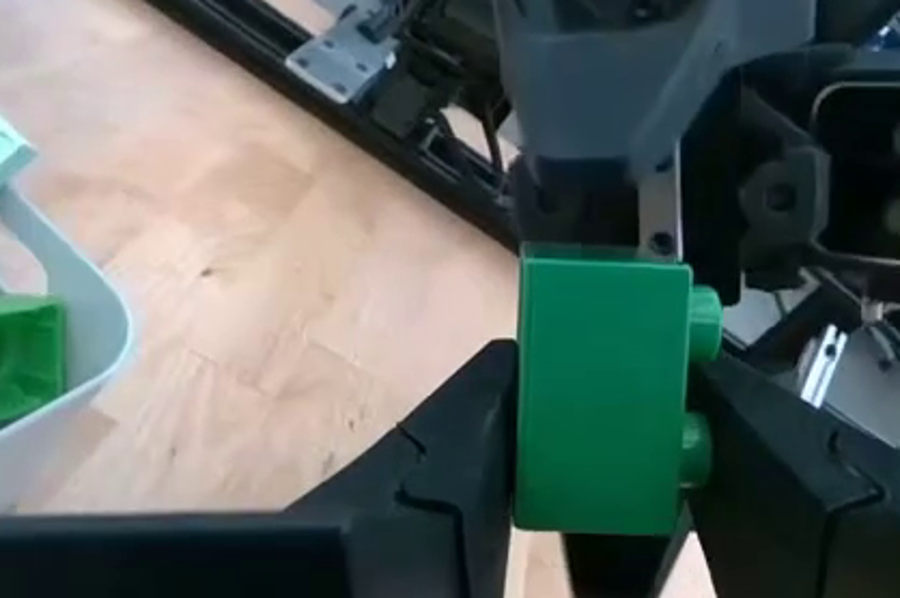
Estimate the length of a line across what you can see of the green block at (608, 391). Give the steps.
Real size ≈ 2.0 cm
Opposite edges: (519, 389), (685, 394)
Size in the image = sqrt((685 - 519)^2 + (394 - 389)^2) = 166 px
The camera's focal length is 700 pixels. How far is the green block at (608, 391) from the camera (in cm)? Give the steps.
Distance from the camera = focal length * real size / size in the image = 700 * 2.0 / 166 = 8.4 cm
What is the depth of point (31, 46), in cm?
37.3
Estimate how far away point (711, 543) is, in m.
0.087
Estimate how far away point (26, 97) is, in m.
0.346
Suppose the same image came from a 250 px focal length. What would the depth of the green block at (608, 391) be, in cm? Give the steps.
Distance from the camera = focal length * real size / size in the image = 250 * 2.0 / 166 = 3.0 cm
